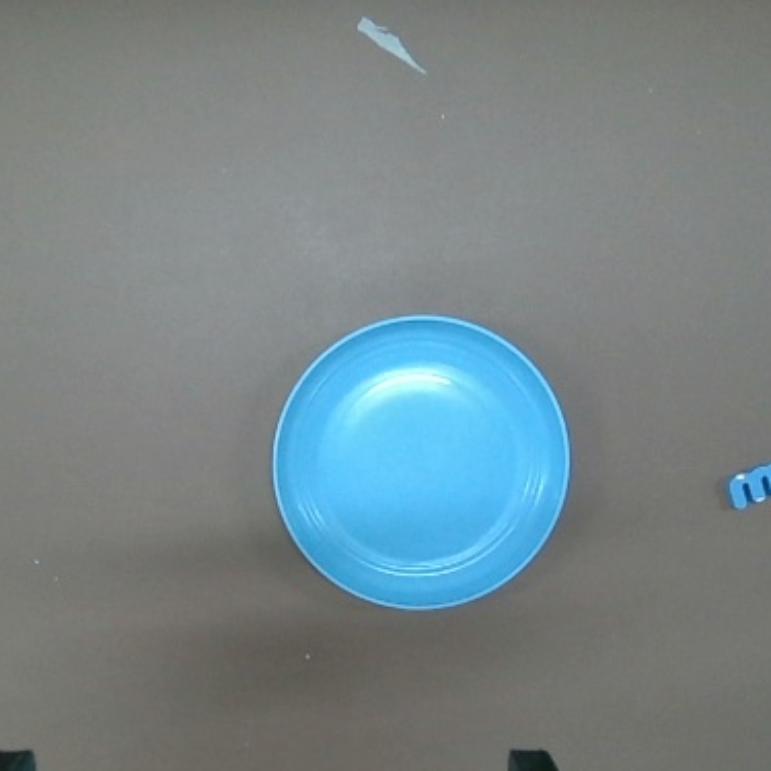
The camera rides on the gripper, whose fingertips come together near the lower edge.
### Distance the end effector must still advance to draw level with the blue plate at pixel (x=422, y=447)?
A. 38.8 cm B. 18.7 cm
A

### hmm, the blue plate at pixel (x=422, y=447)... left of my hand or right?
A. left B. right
B

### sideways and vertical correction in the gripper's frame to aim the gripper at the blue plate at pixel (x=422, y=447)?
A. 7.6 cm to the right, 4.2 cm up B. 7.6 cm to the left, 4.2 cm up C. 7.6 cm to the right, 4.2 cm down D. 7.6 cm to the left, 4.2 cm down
A

